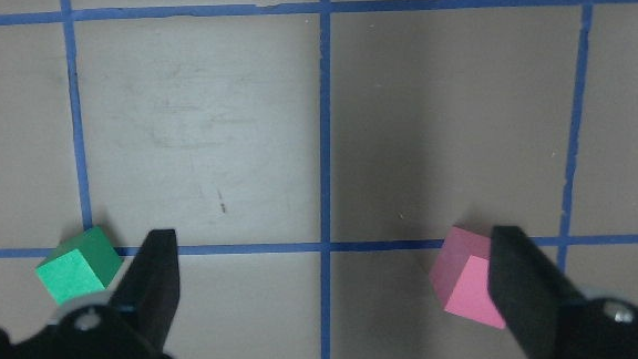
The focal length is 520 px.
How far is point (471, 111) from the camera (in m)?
0.50
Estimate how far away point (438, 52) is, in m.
0.48
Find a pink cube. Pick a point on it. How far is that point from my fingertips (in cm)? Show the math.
Where the fingertips would meet: pixel (333, 236), depth ≈ 15.9 cm
Pink cube: pixel (460, 270), depth ≈ 47.7 cm
Ahead = object depth - fingertip depth = 47.7 - 15.9 = 31.8 cm
Right of the fingertips ≈ 14.0 cm
Down from the fingertips ≈ 10.9 cm
Total distance = √(ahead² + right² + down²) = √(31.8² + 14.0² + 10.9²) = 36.4 cm
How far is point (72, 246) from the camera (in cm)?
49.9
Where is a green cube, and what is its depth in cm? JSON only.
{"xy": [81, 267], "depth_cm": 49.2}
